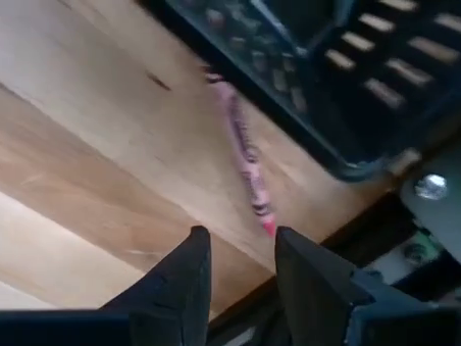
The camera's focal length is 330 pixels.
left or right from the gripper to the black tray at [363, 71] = right
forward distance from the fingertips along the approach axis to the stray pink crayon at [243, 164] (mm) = 36
